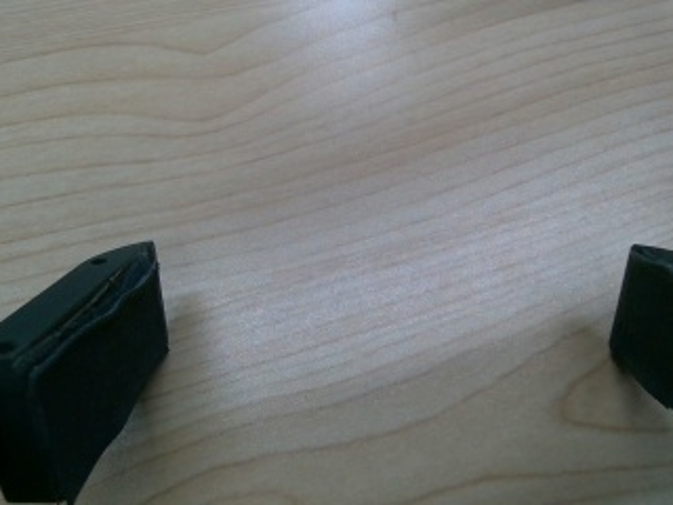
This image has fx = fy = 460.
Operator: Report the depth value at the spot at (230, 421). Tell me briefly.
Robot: It's 94 mm away.
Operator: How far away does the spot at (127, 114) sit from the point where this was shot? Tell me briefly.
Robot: Approximately 126 mm.
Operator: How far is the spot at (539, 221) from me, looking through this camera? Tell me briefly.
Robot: Around 112 mm.
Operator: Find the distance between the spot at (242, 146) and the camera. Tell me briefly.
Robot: 122 mm or so.
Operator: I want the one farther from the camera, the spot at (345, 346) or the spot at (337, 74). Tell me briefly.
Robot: The more distant is the spot at (337, 74).
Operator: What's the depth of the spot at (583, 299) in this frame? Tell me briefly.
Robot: 104 mm or so.
